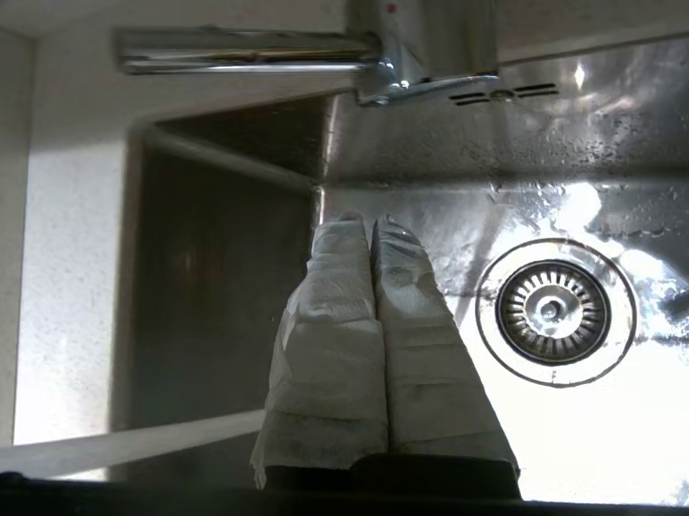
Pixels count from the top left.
Q1. How far away from the viewer does the surface at (553,203) sit? No need to be exact.
A1. Depth: 0.40 m.

Q2. what depth is the surface at (433,226) at
No need to be exact.
A2. Close to 0.45 m.

Q3. Estimate the camera's range to the surface at (282,198). No need to be exact.
A3. I'd say 0.48 m.

